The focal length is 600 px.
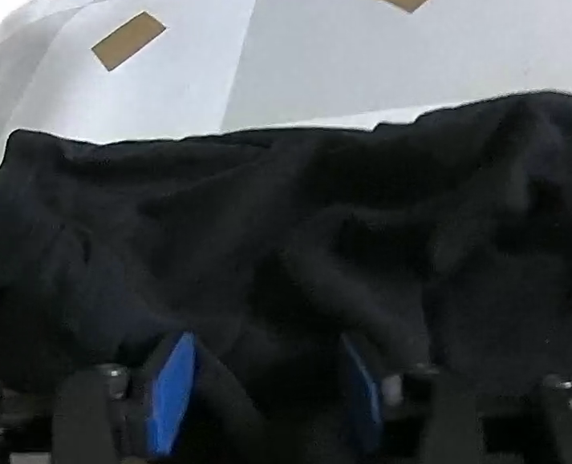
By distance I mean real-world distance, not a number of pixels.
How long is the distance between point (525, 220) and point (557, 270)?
1.8 centimetres

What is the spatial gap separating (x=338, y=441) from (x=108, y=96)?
0.769 feet

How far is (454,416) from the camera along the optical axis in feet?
0.266

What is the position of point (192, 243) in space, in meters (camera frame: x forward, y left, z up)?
(0.195, 0.031, -0.004)

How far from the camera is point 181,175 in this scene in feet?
0.760

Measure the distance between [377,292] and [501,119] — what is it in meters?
0.069

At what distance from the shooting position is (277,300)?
0.545 ft

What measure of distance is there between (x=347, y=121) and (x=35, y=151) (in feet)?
0.435

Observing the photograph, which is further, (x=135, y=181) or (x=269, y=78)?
(x=269, y=78)

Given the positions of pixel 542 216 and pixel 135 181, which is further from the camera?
pixel 135 181

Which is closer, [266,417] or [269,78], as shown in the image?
[266,417]

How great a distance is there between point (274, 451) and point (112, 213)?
0.114 metres

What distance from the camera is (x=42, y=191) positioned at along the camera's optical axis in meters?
0.225

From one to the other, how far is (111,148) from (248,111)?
62mm

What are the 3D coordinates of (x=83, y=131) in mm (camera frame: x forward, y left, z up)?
(292, 104, 51)

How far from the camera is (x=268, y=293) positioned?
0.169m

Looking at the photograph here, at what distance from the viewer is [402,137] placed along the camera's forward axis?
0.635 ft

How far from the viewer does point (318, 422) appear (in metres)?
0.140

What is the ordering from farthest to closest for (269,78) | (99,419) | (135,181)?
(269,78) → (135,181) → (99,419)

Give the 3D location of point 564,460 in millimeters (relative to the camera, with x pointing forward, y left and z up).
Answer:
(69, -37, -30)

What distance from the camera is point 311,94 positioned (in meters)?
0.252

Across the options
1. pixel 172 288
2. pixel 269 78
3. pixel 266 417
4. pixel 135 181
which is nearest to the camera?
pixel 266 417

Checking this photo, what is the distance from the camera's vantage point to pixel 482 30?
0.793 ft
